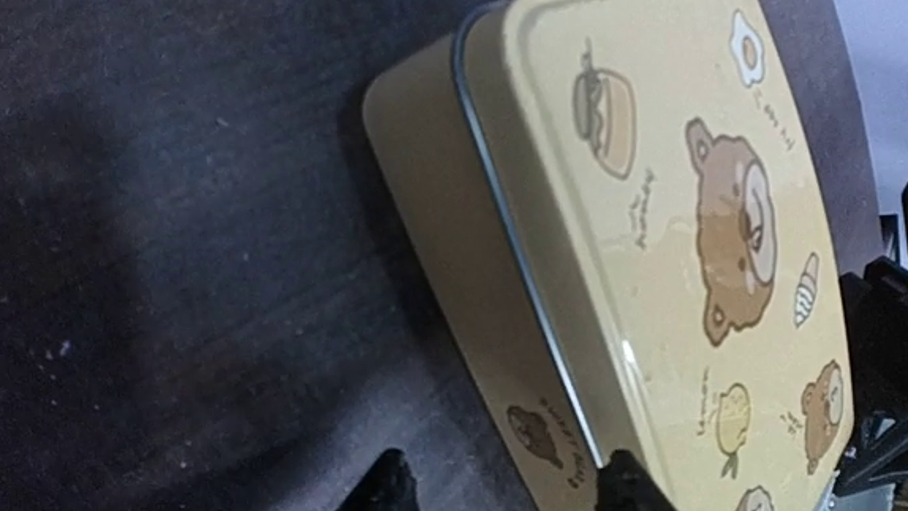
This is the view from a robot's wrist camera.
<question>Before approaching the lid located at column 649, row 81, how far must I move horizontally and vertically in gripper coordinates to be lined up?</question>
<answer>2.8 cm to the right; 6.6 cm up</answer>
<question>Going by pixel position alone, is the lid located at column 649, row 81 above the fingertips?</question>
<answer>yes</answer>
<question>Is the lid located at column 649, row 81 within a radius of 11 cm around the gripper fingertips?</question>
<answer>yes</answer>
